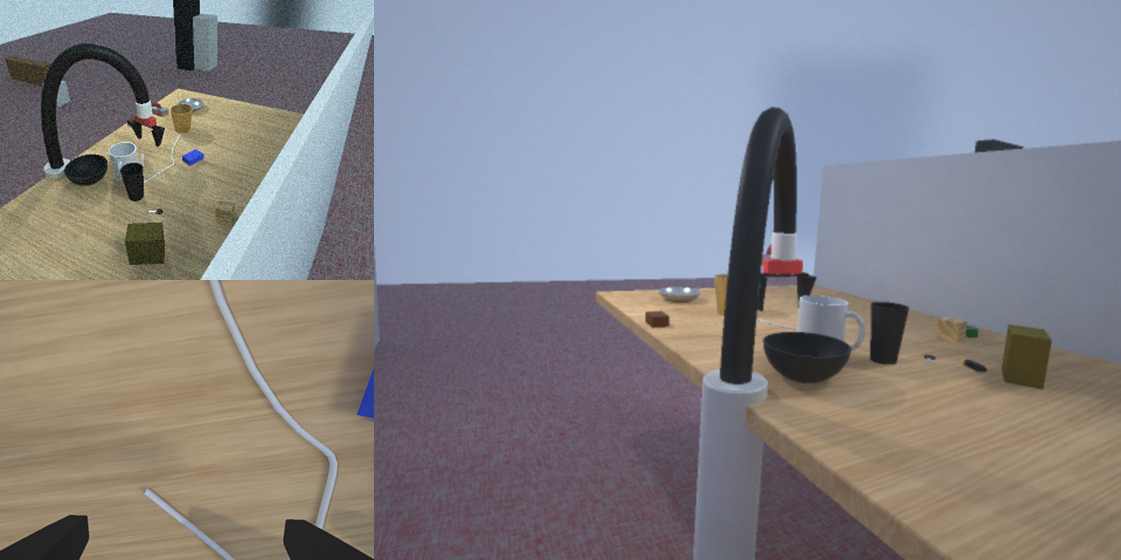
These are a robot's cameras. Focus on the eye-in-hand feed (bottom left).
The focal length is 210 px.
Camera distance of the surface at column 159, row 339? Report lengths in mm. 127 mm.
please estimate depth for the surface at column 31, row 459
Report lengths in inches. 5.6 in.
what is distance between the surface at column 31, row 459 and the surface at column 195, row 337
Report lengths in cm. 13.8 cm.
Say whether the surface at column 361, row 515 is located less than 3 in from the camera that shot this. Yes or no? No.
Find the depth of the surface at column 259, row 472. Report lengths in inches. 5.8 in.
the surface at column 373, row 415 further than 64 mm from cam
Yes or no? Yes.
